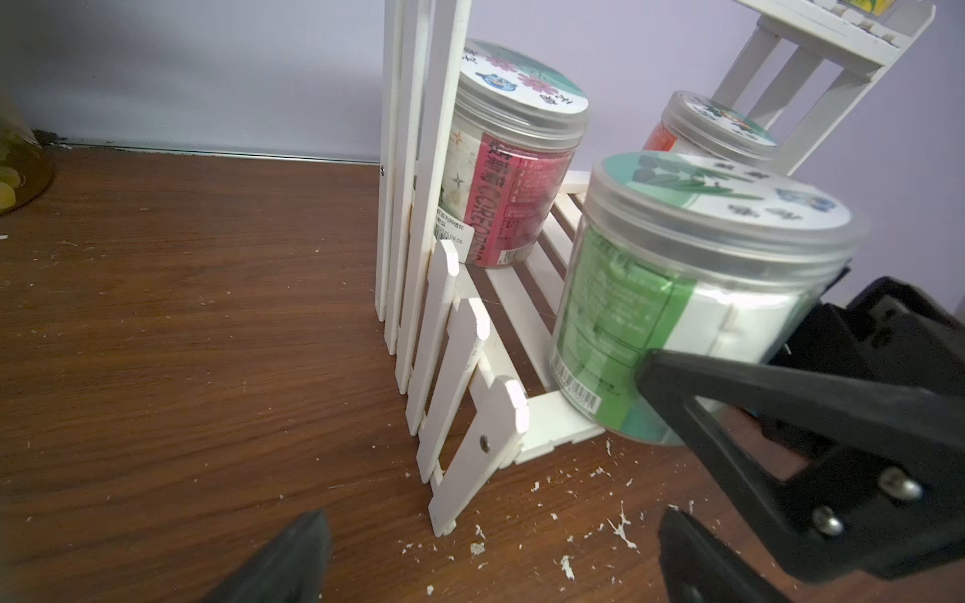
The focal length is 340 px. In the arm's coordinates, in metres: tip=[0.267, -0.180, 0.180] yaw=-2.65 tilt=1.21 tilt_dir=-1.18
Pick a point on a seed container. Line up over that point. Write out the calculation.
Seed container: pixel (652, 292)
Spot straight below the gripper: (414, 593)
Offset right in the picture ≈ 0.042 m
Offset up in the picture ≈ 0.053 m
Picture right, in the arm's axes = (cos(yaw), sin(yaw)) = (cos(-2.65), sin(-2.65)) = (-0.882, -0.472)
Picture up, in the arm's axes = (-sin(yaw), cos(yaw)) = (0.472, -0.882)
Move = offset right * picture right + offset up * picture up = 0.042 * (-0.882, -0.472) + 0.053 * (0.472, -0.882) = (-0.012, -0.067) m
Target = tip + move = (0.267, -0.180) + (-0.012, -0.067) = (0.255, -0.247) m
Distance to move = sqrt((-0.012)^2 + (-0.067)^2) = 0.068 m
Lined up to begin with (within 0.02 m)? 0.068 >= 0.02, so no
